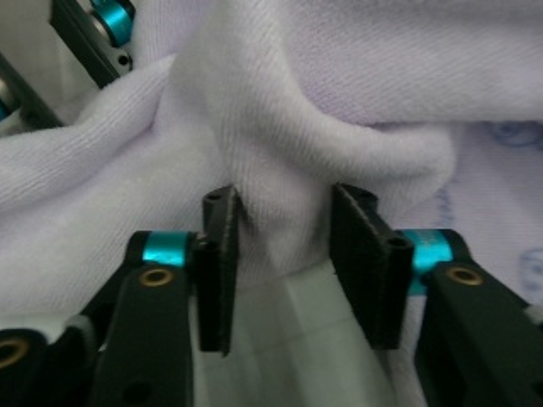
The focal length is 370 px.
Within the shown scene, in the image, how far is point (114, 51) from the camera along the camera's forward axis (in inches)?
5.13

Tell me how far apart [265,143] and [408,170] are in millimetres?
42

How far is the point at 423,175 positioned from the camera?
10.5 centimetres

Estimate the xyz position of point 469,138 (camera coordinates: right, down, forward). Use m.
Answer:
(0.069, -0.023, 0.134)

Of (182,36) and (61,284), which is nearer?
(61,284)

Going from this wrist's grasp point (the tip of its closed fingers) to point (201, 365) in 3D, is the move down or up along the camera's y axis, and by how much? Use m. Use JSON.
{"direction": "down", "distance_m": 0.037}

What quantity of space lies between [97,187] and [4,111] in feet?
0.157

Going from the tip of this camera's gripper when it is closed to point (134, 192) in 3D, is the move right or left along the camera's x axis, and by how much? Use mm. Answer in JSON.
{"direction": "left", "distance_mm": 39}

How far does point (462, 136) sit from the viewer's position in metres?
0.130

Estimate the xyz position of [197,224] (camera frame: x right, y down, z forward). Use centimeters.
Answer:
(-2.0, 0.6, 10.0)

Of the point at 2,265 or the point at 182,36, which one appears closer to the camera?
the point at 2,265

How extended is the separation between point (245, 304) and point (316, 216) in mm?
32

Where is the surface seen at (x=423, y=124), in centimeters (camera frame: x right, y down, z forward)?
(4.7, -2.5, 11.8)

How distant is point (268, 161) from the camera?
100mm

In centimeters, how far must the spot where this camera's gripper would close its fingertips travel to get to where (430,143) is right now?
5.4

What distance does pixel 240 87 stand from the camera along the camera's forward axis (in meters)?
0.105

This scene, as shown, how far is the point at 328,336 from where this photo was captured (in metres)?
0.099

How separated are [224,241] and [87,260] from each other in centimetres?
4.4

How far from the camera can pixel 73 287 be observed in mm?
91

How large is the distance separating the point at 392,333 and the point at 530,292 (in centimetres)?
5.7

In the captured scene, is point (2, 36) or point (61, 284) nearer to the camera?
point (61, 284)

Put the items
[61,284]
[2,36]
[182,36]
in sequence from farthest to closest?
[2,36], [182,36], [61,284]

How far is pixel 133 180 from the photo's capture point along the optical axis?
0.326 feet

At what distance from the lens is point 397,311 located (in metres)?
0.075

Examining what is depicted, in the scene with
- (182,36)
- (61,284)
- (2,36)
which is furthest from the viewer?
(2,36)

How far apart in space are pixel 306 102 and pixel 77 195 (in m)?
0.069

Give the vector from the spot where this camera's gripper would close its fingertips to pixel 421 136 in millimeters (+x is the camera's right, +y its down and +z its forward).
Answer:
(45, -27, 4)
